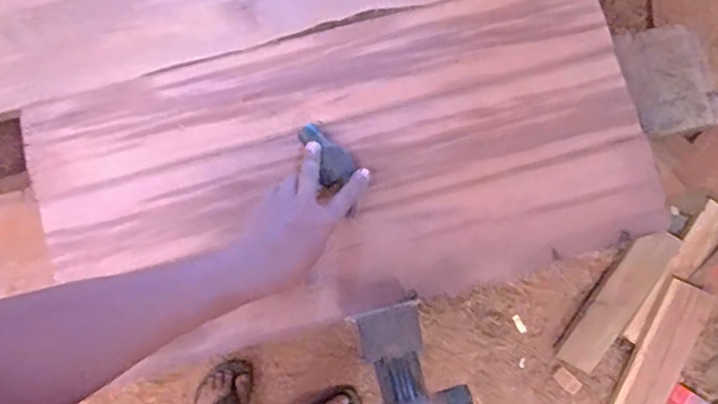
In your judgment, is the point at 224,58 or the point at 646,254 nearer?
the point at 224,58

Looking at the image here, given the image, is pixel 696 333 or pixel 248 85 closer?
pixel 248 85

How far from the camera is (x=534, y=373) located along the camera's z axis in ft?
4.706

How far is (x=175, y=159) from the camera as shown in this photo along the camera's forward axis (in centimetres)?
66.6

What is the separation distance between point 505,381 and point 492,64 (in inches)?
39.67

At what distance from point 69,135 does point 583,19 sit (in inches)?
23.47

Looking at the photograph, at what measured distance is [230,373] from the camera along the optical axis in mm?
1412

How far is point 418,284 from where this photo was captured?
635mm

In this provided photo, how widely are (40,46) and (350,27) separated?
1.160 ft

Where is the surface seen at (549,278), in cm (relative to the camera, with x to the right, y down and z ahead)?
(47.1, 18.7, 142.3)

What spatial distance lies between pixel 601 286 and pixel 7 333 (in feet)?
4.266

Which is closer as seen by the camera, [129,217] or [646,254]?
[129,217]

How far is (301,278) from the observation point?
0.551 m

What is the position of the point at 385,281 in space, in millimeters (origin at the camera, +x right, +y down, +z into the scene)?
(29, 86, 638)

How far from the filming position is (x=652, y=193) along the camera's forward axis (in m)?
0.624

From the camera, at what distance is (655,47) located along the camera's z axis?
857mm

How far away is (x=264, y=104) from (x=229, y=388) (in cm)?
93.5

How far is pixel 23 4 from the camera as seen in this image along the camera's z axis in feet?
2.325

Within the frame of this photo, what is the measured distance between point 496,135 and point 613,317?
930mm

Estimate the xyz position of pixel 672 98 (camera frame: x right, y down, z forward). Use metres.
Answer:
(0.454, -0.150, 0.828)

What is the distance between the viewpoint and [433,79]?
0.671 meters
